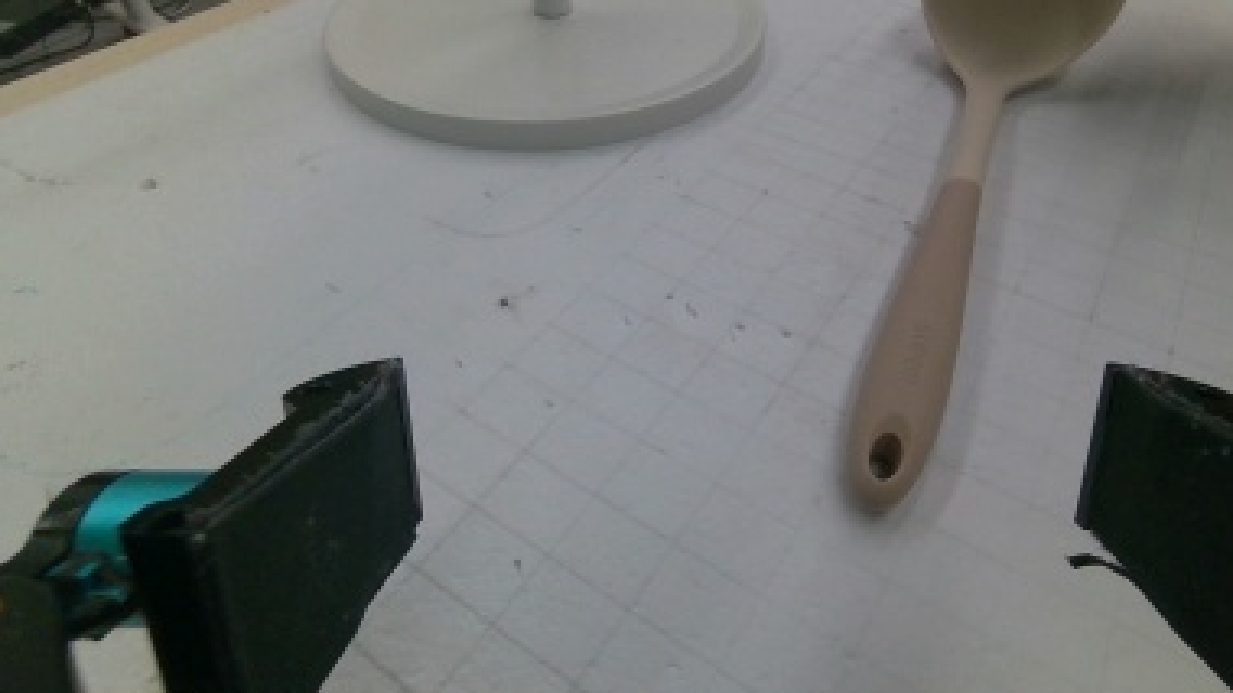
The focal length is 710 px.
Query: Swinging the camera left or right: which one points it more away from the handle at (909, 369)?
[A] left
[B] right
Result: [A]
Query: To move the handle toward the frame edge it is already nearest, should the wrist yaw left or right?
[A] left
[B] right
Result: [A]
